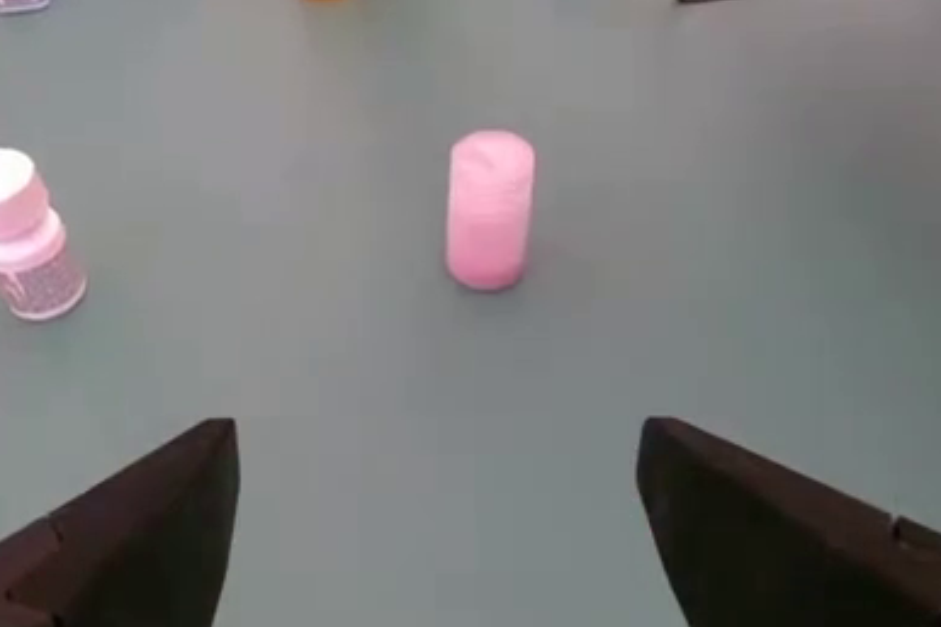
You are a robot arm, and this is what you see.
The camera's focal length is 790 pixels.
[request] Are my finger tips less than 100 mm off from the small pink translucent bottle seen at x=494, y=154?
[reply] No.
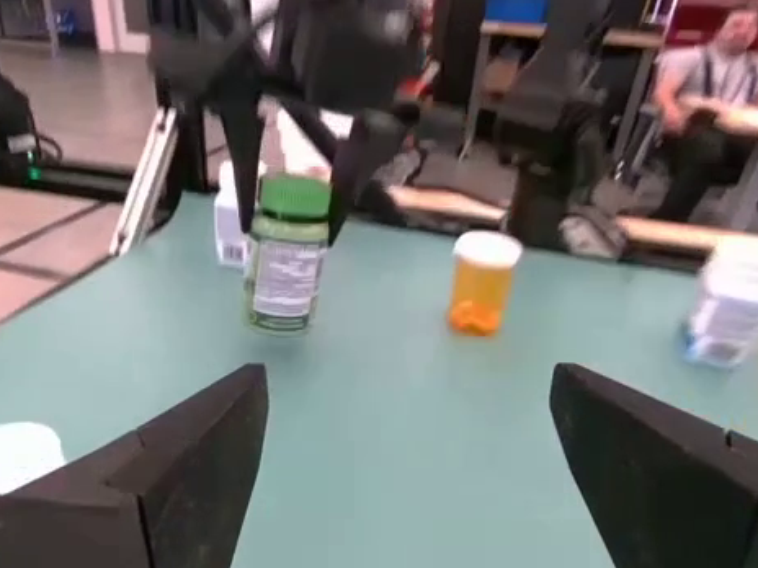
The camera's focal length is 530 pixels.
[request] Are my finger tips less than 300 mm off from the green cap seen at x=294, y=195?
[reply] Yes.
